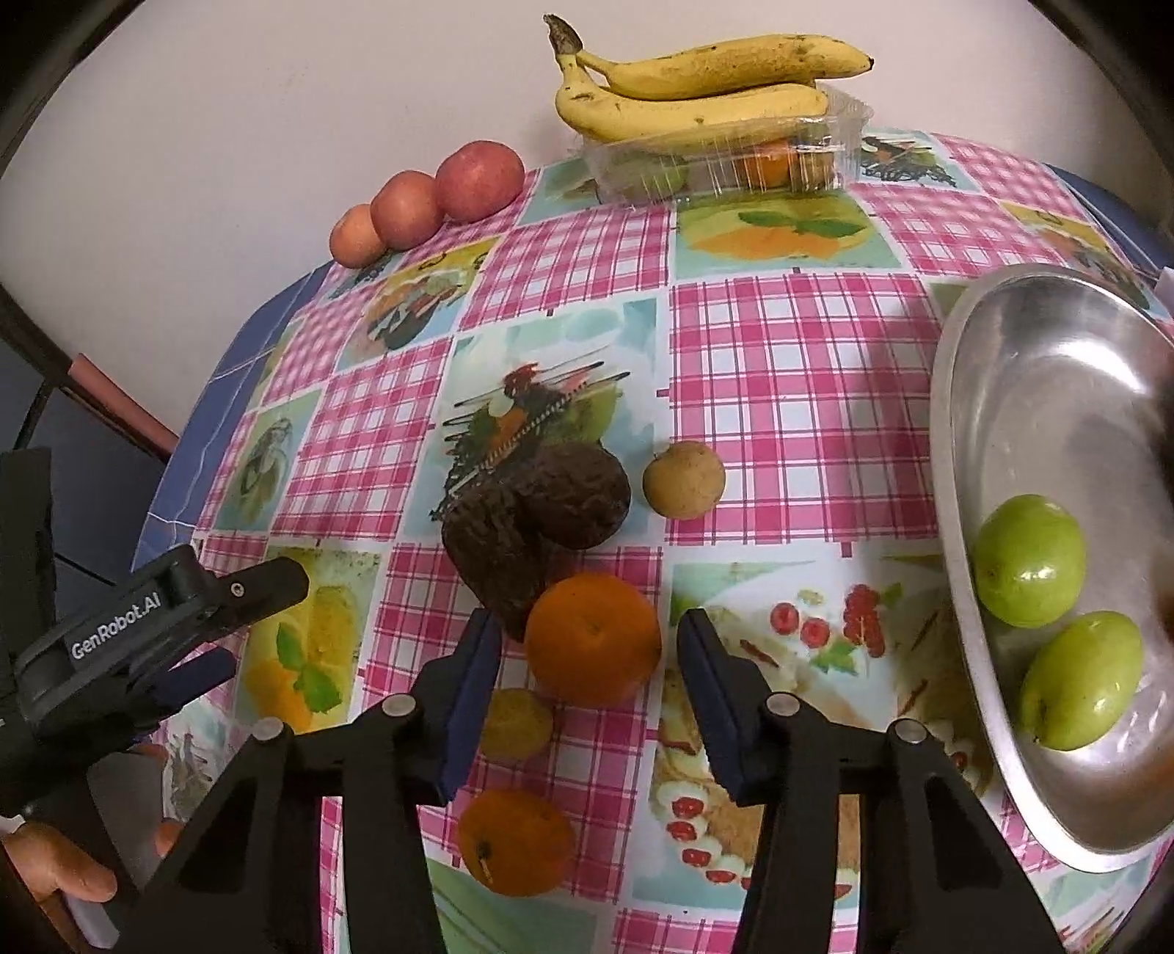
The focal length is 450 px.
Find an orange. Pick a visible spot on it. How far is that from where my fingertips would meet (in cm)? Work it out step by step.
Where the fingertips would meet: at (588, 628), depth ≈ 12.9 cm
Orange: at (593, 634), depth ≈ 11.6 cm
Forward = object depth - fingertip depth = 11.6 - 12.9 = -1.3 cm
Right of the fingertips ≈ 0.1 cm
Down from the fingertips ≈ -0.2 cm
Total distance = √(forward² + right² + down²) = √((-1.3)² + 0.1² + (-0.2)²) = 1.3 cm
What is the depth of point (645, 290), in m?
0.201
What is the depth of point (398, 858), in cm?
4.2
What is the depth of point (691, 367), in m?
0.174
